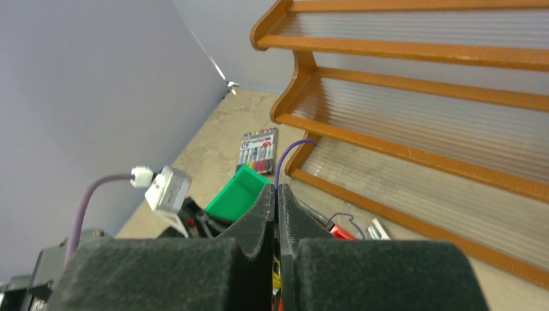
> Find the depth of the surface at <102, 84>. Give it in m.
0.679m
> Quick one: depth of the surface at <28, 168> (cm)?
61.1cm
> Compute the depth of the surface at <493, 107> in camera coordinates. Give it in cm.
39.6cm
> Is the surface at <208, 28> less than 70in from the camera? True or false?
True
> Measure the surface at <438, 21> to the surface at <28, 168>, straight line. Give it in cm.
81.3cm
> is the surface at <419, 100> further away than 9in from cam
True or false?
True
